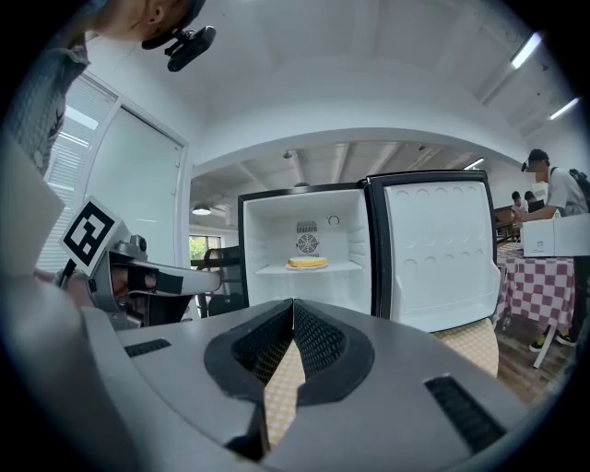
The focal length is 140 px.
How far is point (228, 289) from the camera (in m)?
1.040
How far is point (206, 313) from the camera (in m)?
0.915
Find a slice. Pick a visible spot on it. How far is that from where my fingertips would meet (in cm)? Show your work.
Where the fingertips would meet: at (286, 298), depth ~ 10.7 cm
Slice: at (307, 262), depth ~ 43.9 cm
Ahead = object depth - fingertip depth = 43.9 - 10.7 = 33.2 cm
Right of the fingertips ~ 4.6 cm
Down from the fingertips ~ 4.2 cm
Distance = sqrt(ahead**2 + right**2 + down**2) = sqrt(33.2**2 + 4.6**2 + 4.2**2) = 33.8 cm
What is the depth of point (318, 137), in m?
1.251
